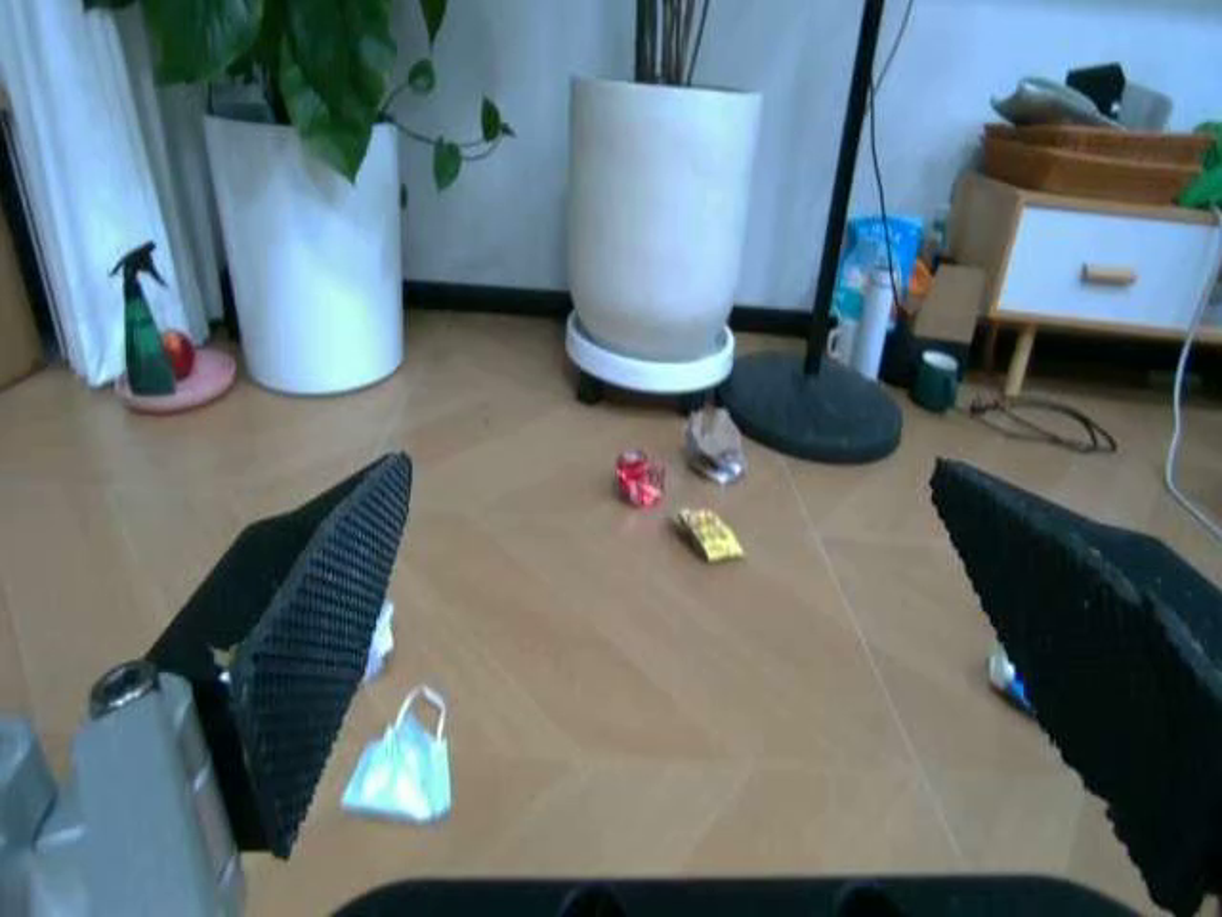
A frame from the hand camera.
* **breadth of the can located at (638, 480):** 89 mm.
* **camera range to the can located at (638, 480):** 1095 mm.
